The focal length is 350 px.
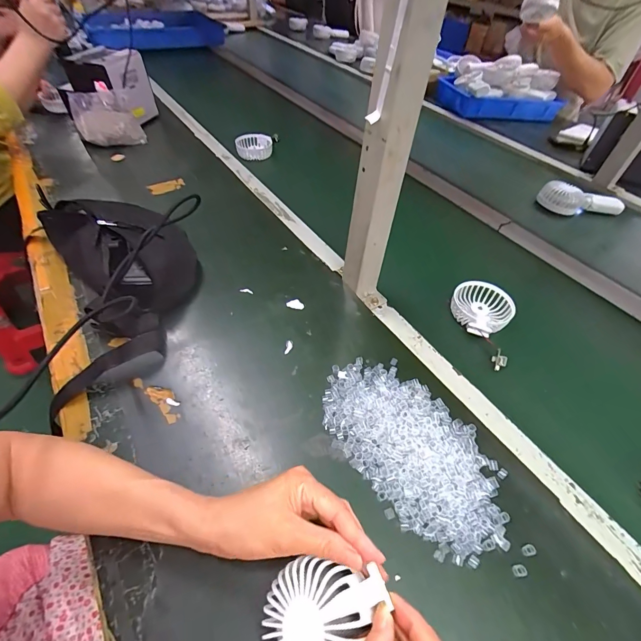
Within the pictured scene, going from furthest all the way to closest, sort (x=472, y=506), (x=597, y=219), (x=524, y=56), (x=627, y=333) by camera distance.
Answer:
1. (x=524, y=56)
2. (x=597, y=219)
3. (x=627, y=333)
4. (x=472, y=506)

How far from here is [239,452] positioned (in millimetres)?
380

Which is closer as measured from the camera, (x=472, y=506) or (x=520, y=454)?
(x=472, y=506)

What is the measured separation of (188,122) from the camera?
92.4 cm

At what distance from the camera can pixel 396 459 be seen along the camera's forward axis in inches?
14.34

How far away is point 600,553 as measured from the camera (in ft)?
1.08

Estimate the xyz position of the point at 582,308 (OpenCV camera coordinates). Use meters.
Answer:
(0.521, -0.024, 0.702)

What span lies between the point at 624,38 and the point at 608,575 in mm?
1466

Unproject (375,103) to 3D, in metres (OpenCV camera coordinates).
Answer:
(0.058, -0.231, 0.377)

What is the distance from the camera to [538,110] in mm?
1152

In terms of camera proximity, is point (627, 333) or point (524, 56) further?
point (524, 56)

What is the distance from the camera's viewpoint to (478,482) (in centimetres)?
35.6

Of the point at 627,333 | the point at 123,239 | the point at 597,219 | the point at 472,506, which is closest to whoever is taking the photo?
the point at 472,506

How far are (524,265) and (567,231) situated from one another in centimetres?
21.7

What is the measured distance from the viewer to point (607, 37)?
108.0cm

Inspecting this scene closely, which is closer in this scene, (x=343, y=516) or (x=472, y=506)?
(x=343, y=516)

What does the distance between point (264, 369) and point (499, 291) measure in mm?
384

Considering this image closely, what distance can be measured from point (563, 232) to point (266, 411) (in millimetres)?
824

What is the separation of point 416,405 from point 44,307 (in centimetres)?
52.8

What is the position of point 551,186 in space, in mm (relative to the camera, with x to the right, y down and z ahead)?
(511, -298, 783)

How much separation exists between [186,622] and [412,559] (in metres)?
0.20

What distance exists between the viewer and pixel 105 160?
0.82m

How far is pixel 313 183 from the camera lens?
138.7cm
